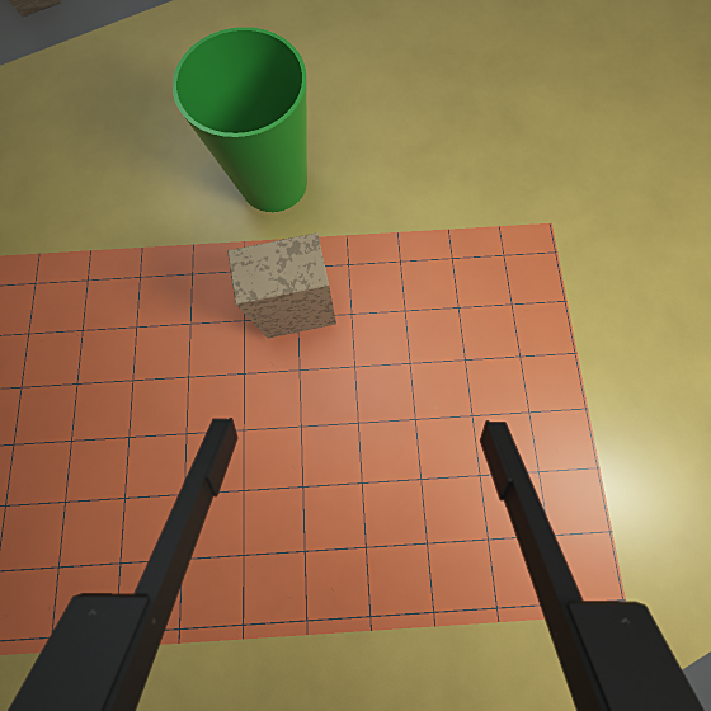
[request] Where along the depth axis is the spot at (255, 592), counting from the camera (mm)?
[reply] 273
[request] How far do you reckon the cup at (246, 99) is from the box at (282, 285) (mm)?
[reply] 185
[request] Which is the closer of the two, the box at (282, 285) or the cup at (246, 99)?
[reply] box
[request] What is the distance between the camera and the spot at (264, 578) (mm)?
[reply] 275
